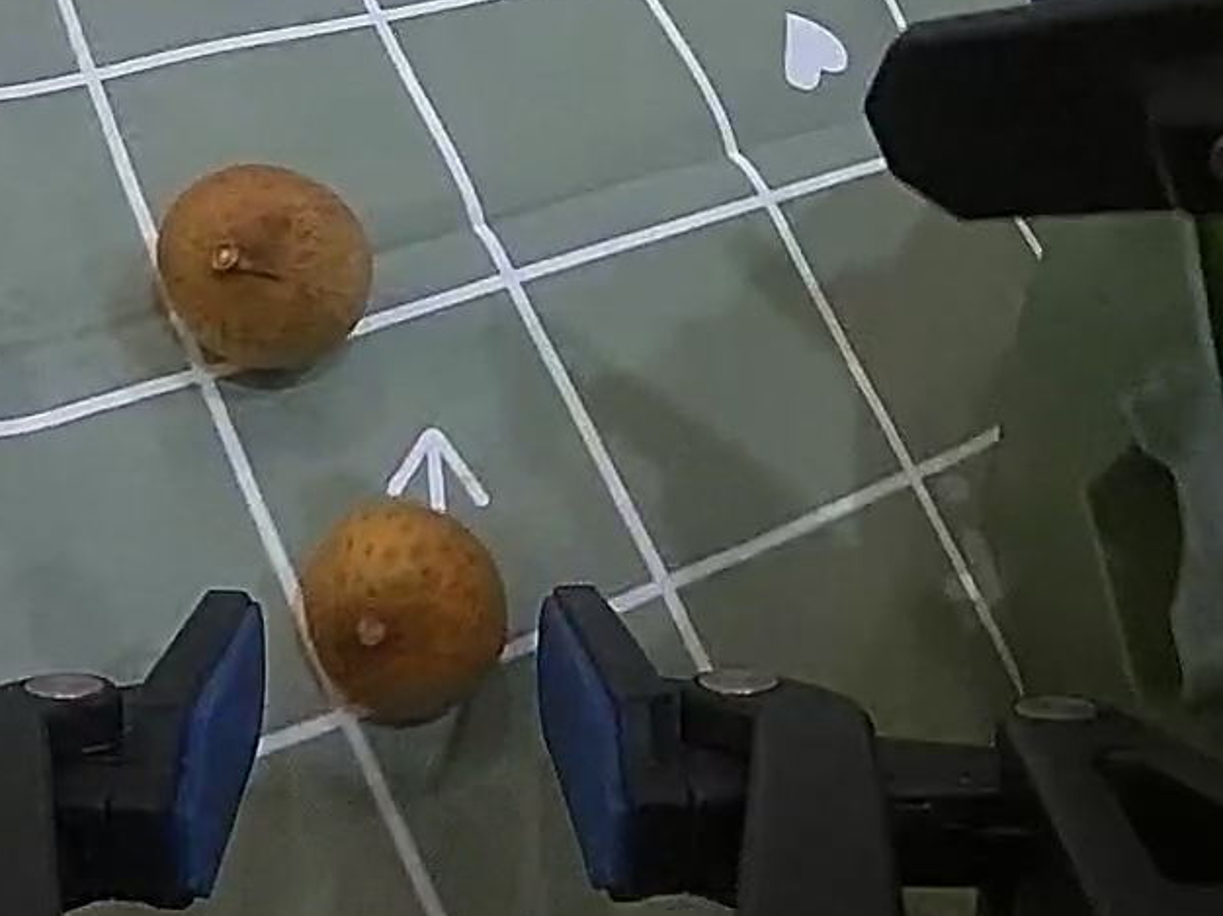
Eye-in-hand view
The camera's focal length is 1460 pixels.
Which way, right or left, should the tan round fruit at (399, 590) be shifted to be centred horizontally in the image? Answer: right
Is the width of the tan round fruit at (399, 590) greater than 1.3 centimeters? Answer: yes
